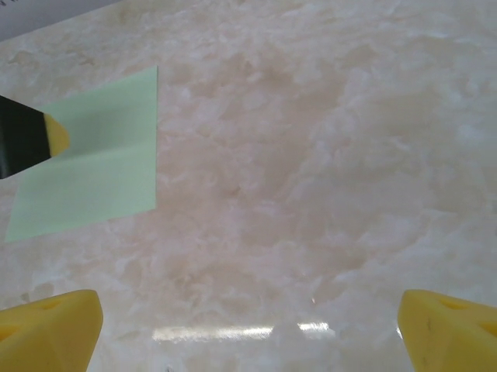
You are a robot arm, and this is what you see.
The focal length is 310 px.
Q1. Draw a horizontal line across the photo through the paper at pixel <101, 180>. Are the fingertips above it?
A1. no

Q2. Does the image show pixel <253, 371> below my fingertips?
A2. yes

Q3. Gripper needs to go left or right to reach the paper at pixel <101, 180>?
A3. left

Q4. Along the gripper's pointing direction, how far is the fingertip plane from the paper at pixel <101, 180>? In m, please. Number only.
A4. 0.224

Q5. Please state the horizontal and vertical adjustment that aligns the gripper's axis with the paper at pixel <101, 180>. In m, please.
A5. left 0.155, down 0.058

